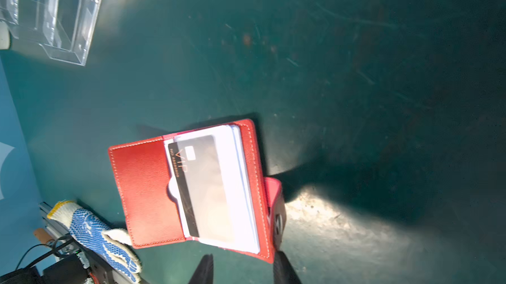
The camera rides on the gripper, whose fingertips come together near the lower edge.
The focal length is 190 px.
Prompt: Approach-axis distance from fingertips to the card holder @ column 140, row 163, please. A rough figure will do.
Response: approximately 9 cm

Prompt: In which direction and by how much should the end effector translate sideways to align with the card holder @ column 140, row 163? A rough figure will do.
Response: 9 cm to the left

